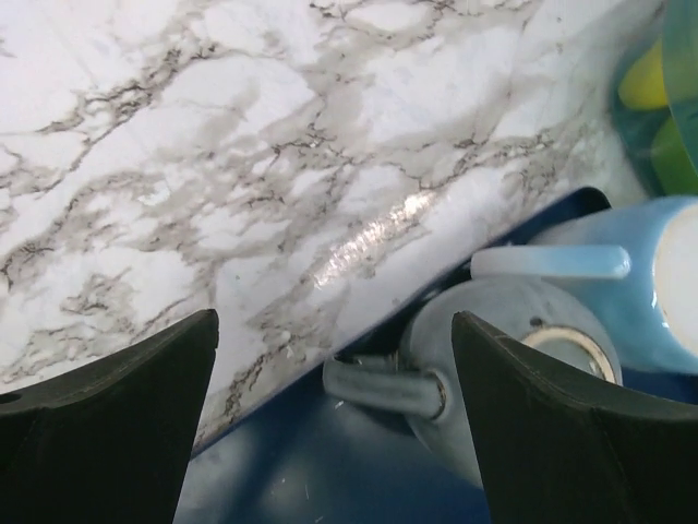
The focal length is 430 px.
> Need to know how long the handle @ (592, 262) is before moving on. I need it in cm.
7.3
> What is the distance between the camera and the light blue mug, in cm?
18.4
> If I'm looking through this camera, how far away is the blue tray, in cm?
22.6
